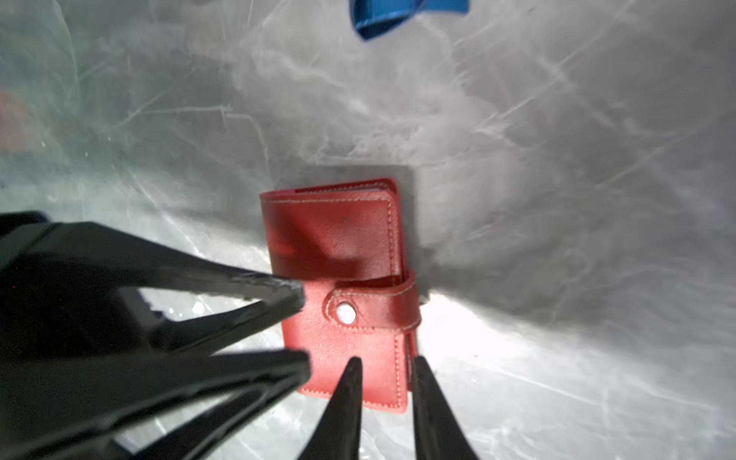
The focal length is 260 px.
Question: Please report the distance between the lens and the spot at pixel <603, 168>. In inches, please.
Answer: 3.6 inches

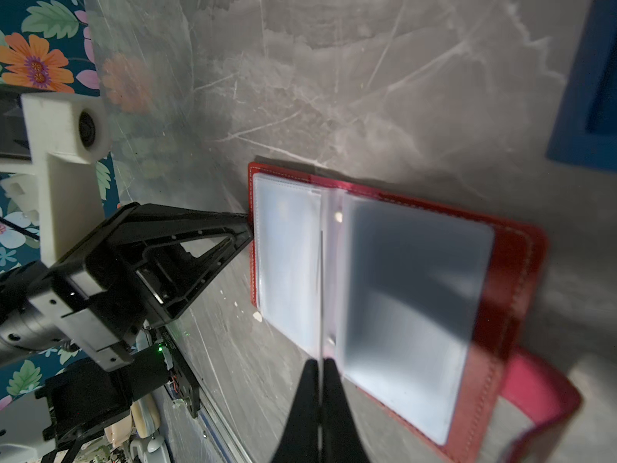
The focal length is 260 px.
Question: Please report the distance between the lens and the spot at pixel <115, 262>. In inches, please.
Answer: 6.0 inches

